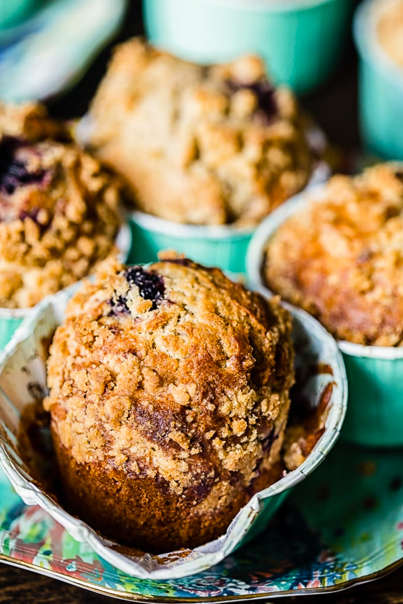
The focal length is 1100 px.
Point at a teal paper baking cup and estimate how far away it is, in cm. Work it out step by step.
Location: (199, 236)
Edges: (130, 254), (327, 176)
Size in pixels = √((327 − 130)² + (254 − 176)²) = 212 px
Physical size ≈ 6.9 cm
Depth = focal length × physical size / size in pixels = 1100 × 6.9 / 212 = 35.8 cm
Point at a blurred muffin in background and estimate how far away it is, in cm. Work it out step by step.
Location: (199, 136)
Edges: (95, 96), (308, 178)
Size in pixels = √((308 − 95)² + (178 − 96)²) = 228 px
Physical size ≈ 7.5 cm
Depth = focal length × physical size / size in pixels = 1100 × 7.5 / 228 = 36.2 cm
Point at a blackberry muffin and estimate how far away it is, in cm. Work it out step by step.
Location: (167, 399)
Edges: (148, 549), (187, 259)
Size in pixels = √((187 − 148)² + (549 − 259)²) = 293 px
Physical size ≈ 7.4 cm
Depth = focal length × physical size / size in pixels = 1100 × 7.4 / 293 = 27.8 cm
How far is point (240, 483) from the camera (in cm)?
28.1
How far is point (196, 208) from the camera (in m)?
0.357
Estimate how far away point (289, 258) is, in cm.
33.2
